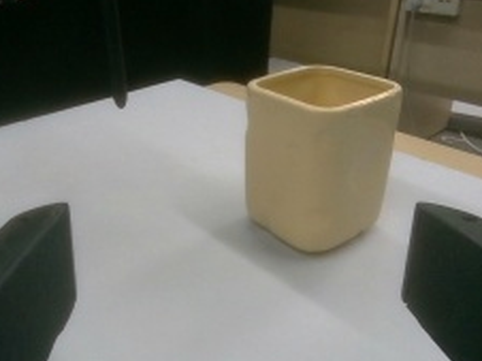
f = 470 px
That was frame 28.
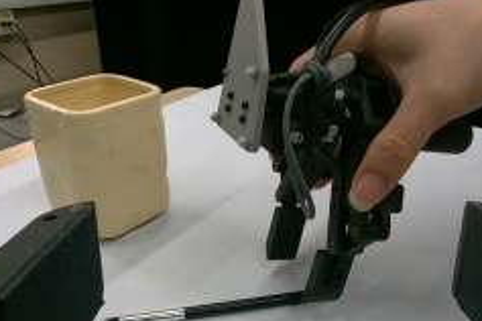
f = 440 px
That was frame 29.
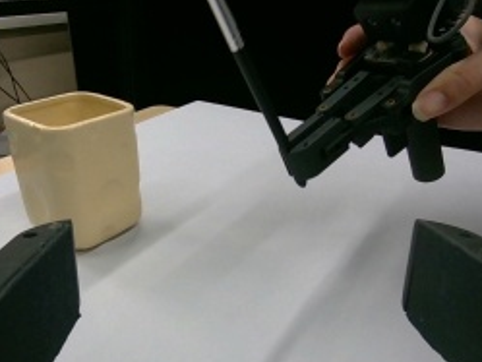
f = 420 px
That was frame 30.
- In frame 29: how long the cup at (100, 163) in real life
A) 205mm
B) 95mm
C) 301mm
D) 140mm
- D)
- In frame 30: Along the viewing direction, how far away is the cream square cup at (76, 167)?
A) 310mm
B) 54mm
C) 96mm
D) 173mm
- A)
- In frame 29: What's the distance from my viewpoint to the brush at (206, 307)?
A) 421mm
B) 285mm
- B)
